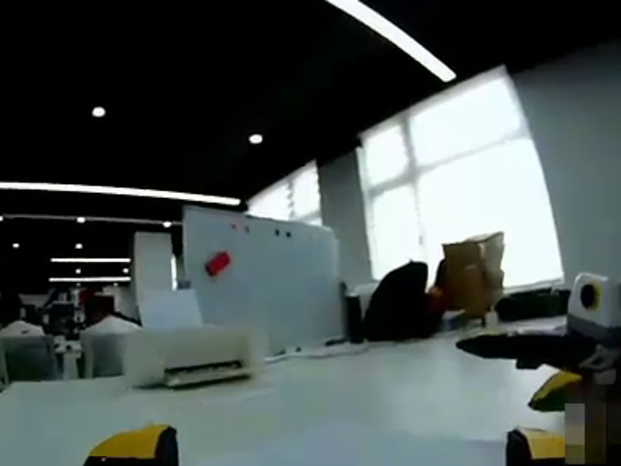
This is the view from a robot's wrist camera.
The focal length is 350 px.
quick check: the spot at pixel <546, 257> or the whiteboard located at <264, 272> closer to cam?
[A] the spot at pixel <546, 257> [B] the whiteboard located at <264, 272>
B
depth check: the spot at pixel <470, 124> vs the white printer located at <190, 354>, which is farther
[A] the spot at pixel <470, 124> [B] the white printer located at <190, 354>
A
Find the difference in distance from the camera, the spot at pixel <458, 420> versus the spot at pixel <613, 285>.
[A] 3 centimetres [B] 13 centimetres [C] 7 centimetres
B
